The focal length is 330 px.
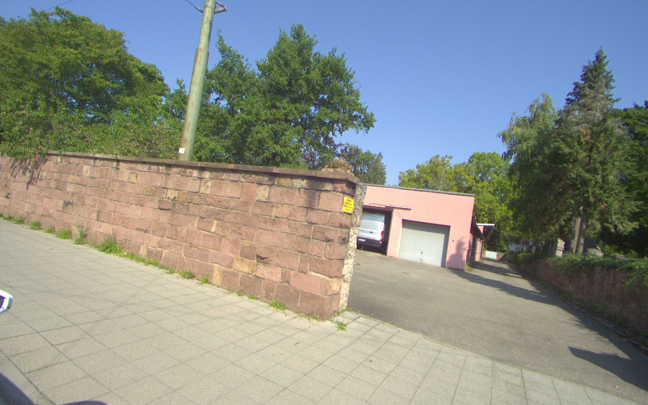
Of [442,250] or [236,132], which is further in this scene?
[236,132]

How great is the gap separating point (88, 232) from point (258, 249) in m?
4.76

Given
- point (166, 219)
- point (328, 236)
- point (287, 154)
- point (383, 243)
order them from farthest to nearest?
1. point (287, 154)
2. point (383, 243)
3. point (166, 219)
4. point (328, 236)

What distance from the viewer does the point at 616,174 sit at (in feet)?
53.3

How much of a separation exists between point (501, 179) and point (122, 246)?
83660 millimetres

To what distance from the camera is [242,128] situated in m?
23.4

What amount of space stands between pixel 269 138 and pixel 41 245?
18938 mm

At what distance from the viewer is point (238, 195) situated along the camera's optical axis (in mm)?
5410

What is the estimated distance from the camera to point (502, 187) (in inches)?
2884

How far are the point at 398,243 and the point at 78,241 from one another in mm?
15866

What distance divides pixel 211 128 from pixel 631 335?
1005 inches

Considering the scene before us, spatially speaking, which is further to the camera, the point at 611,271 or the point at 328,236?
the point at 611,271

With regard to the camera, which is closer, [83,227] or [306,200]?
[306,200]

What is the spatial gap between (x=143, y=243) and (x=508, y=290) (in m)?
12.5

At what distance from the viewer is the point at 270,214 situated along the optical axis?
5045 millimetres

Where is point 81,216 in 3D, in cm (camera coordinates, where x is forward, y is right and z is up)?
(753, -551, -10)

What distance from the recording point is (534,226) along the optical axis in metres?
25.1

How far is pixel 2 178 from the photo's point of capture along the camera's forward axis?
32.0 feet

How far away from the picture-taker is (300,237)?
188 inches

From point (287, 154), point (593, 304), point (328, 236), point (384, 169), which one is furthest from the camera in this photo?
point (384, 169)

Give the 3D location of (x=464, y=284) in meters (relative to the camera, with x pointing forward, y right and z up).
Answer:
(12.46, 5.21, -2.62)

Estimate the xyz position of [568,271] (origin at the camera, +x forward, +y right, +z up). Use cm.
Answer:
(1351, 986, -233)

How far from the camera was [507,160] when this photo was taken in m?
28.9
